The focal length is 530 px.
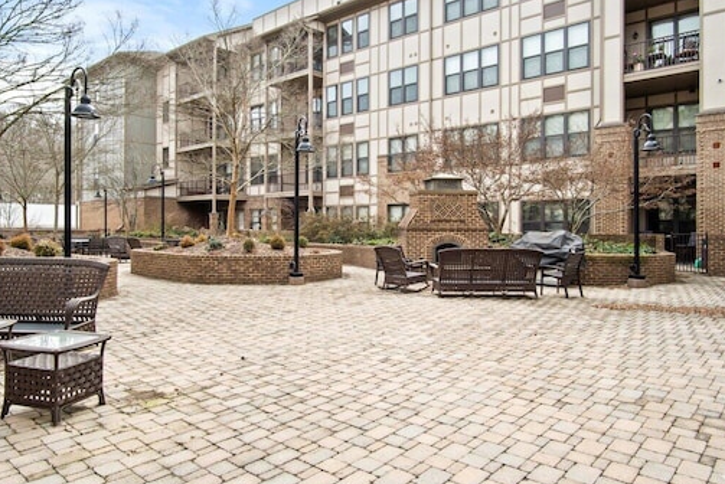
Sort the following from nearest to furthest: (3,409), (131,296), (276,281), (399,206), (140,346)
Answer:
(3,409), (140,346), (131,296), (276,281), (399,206)

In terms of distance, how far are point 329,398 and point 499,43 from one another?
2234 centimetres

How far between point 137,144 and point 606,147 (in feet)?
104

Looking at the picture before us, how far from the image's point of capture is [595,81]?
2088 centimetres

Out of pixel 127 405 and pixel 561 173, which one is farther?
pixel 561 173

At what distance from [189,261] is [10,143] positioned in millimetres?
17108

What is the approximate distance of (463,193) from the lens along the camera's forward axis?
14.6m

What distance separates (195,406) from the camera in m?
4.33

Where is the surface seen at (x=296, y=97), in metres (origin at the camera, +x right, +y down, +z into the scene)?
(-3.83, -8.31, 29.97)

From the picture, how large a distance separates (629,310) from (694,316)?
0.97 metres

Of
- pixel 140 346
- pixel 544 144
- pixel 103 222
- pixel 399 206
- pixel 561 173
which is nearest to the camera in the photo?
pixel 140 346

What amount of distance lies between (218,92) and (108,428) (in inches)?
611

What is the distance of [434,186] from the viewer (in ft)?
48.7

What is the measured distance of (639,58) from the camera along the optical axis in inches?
810

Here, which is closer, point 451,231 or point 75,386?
point 75,386

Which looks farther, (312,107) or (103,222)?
(103,222)

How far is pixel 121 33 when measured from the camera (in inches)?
579

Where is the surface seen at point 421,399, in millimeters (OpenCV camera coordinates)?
(506, 1372, 4642)

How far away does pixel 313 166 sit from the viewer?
29.0 m

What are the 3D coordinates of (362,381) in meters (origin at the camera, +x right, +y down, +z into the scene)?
(-0.01, 1.35, 5.15)

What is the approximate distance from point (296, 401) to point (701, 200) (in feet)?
59.3

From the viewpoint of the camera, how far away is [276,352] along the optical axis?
628 centimetres

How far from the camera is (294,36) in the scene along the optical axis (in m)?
19.7
